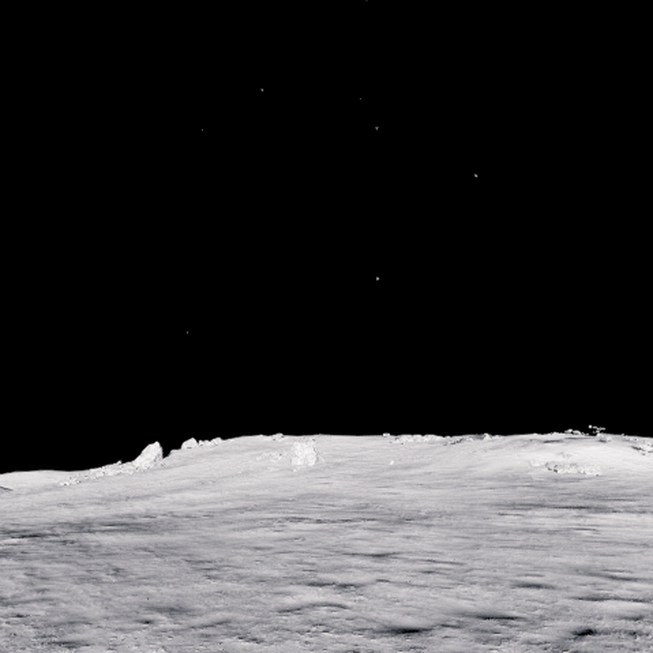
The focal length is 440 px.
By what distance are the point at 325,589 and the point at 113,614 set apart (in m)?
4.25

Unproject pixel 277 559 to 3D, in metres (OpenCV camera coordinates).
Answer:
(-1.41, 6.74, 11.64)

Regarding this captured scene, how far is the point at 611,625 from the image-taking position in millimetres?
6917

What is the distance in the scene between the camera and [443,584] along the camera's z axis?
9.20 metres

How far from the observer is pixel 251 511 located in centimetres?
2246

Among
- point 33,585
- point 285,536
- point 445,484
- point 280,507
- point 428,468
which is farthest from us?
point 428,468

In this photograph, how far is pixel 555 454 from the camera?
34.4m

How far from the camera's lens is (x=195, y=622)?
275 inches

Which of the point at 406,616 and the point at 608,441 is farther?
the point at 608,441

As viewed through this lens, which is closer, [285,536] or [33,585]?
[33,585]

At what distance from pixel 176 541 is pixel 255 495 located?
50.8 feet

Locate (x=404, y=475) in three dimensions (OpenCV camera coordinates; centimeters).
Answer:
(599, 1211, 3377)

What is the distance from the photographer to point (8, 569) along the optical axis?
11.1 m

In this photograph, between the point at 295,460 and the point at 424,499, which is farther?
the point at 295,460

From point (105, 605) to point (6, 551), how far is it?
31.1ft

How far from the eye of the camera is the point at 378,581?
944cm

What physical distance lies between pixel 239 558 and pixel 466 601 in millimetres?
6644

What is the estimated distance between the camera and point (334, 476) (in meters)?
35.7

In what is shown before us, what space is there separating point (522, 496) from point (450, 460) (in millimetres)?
15012

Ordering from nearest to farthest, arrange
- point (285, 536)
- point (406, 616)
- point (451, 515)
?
point (406, 616)
point (285, 536)
point (451, 515)

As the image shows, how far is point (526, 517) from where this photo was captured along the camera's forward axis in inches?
702

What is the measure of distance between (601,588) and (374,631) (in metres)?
5.38

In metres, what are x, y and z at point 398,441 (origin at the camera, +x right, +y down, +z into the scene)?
(8.40, 14.30, 51.47)
